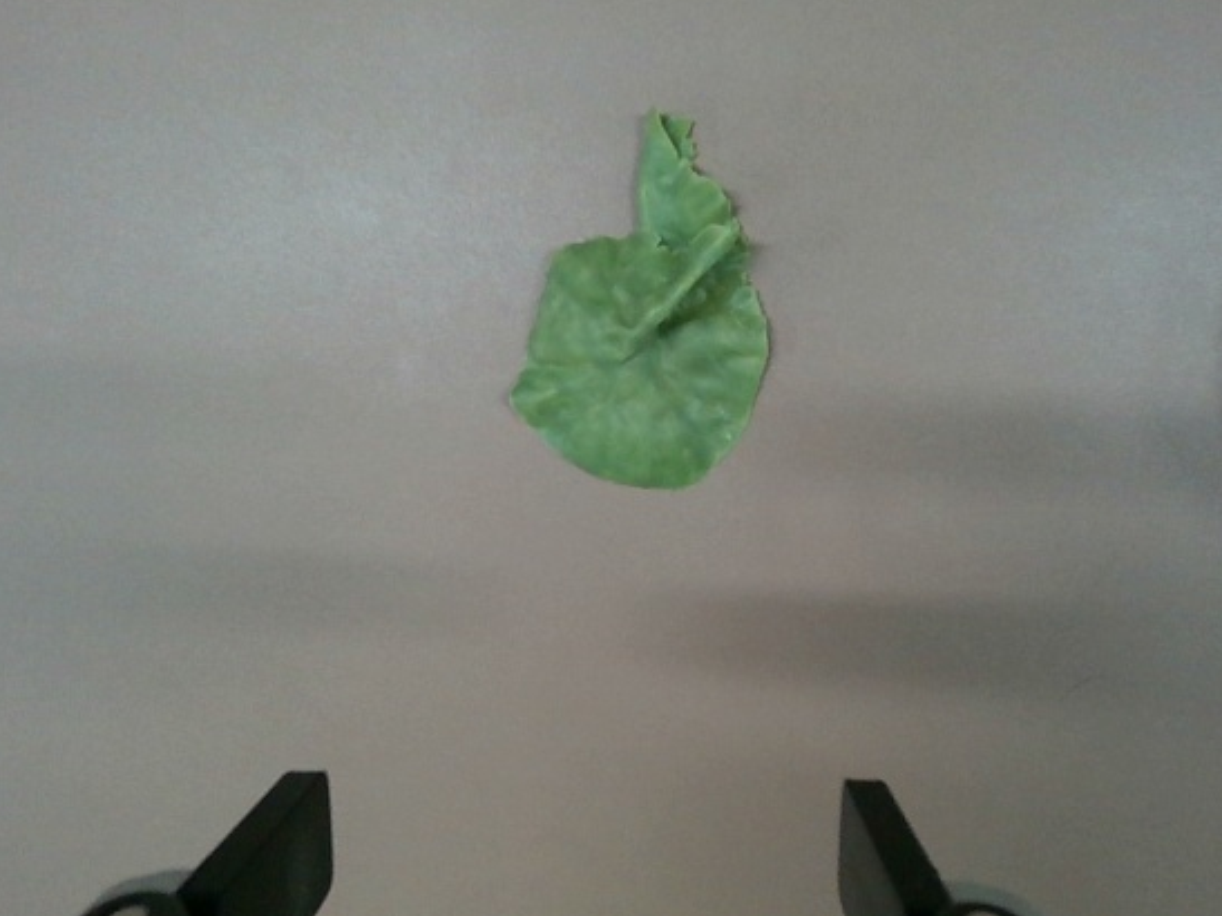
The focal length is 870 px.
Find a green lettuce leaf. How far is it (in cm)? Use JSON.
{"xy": [642, 378], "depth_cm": 35.1}
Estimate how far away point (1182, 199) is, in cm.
32.3
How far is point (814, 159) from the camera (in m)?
0.33
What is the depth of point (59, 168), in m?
0.35
